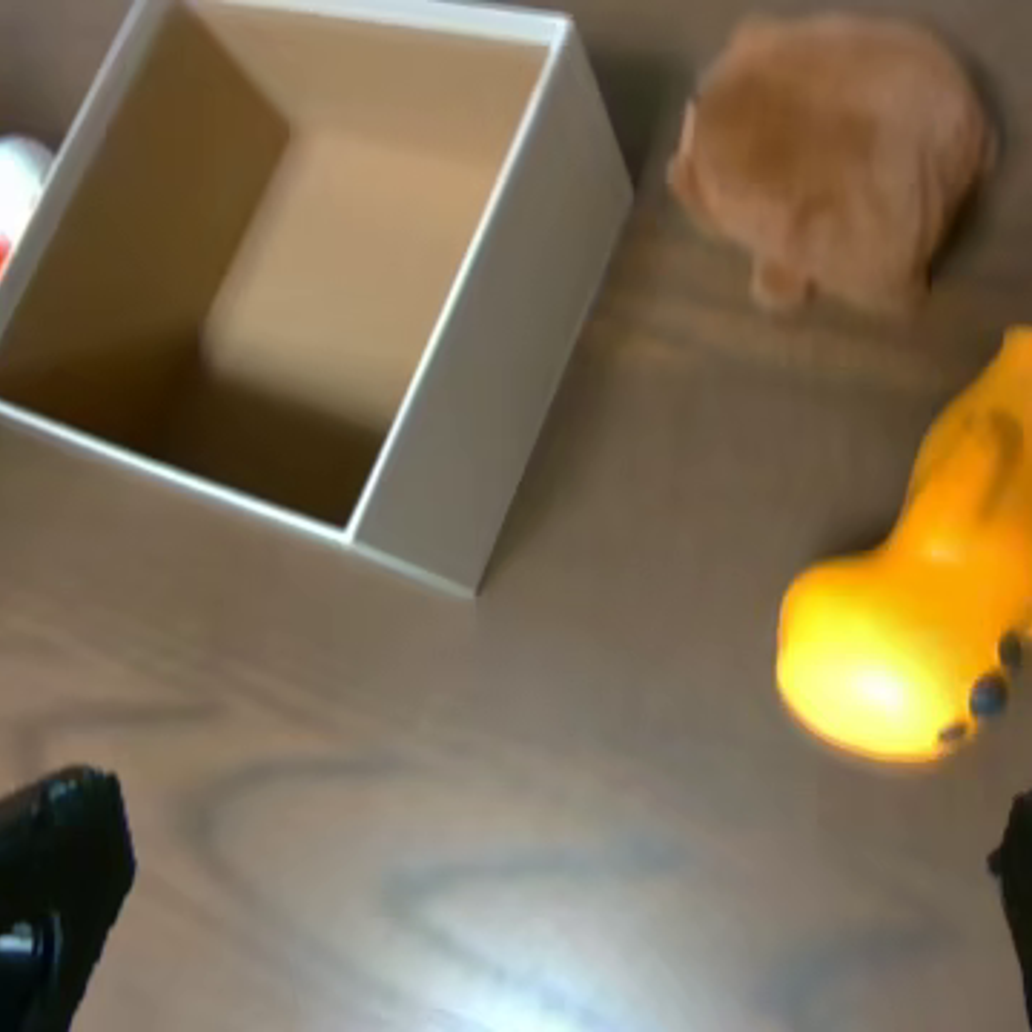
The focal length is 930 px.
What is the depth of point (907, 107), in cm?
28.7
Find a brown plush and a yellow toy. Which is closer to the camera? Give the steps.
Brown plush: pixel (829, 167), depth ≈ 29.3 cm
Yellow toy: pixel (913, 614), depth ≈ 26.1 cm
Comparison: 26.1 < 29.3
Closer to the camera: yellow toy
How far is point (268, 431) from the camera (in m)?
0.411
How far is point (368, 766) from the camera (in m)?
0.360
